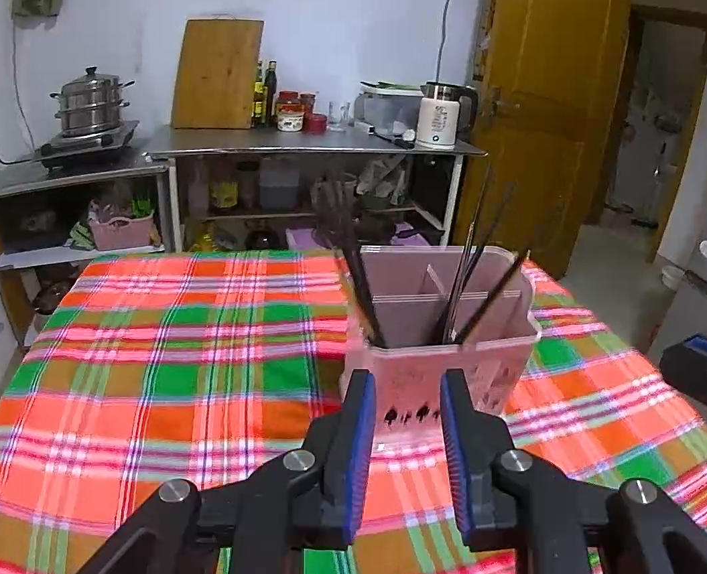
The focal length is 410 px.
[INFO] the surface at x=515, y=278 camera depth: 35 cm
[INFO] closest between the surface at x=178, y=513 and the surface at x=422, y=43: the surface at x=178, y=513
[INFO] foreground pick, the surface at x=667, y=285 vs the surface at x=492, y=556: the surface at x=492, y=556
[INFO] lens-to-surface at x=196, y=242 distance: 159 cm
